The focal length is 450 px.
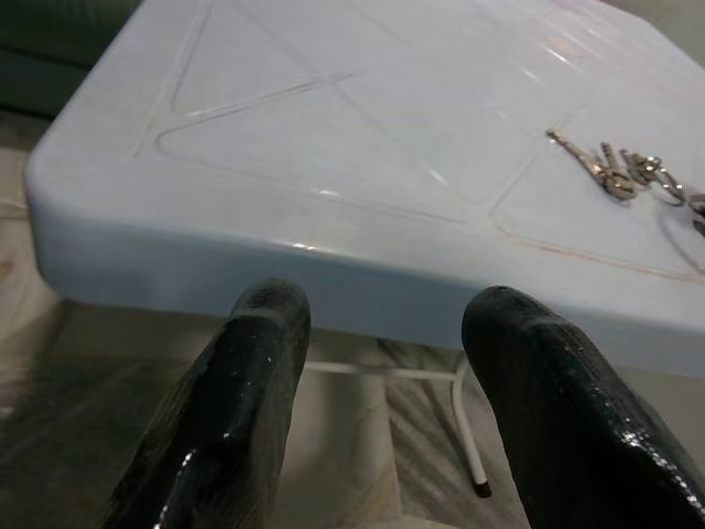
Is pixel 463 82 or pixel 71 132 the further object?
pixel 463 82

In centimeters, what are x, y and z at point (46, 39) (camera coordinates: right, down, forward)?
(-61.8, -44.6, 88.3)

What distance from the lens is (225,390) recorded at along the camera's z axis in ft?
0.201

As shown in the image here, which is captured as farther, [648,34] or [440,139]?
[648,34]

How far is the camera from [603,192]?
27.0 cm

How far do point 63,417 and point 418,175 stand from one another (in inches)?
34.36

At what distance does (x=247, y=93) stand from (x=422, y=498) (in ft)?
2.782

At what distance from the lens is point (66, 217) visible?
0.424ft

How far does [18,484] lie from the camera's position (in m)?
0.764

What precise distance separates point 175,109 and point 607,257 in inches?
8.25

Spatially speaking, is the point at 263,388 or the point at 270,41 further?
the point at 270,41

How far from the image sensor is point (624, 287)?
0.686 ft

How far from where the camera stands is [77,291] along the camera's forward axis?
0.475 ft

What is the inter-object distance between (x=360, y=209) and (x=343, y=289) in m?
0.035

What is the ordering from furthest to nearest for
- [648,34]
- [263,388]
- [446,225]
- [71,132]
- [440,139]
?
[648,34], [440,139], [446,225], [71,132], [263,388]

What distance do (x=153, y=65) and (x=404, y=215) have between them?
12.8 cm

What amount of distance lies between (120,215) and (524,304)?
116mm

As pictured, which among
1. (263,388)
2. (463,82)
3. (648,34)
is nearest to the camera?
(263,388)

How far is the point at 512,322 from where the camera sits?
0.277 ft

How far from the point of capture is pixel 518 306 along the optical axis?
0.089 meters

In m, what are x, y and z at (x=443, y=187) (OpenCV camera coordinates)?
(0.040, -0.036, 0.210)

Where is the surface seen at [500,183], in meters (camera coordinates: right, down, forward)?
(0.074, -0.042, 0.234)

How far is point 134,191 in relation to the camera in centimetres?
14.2
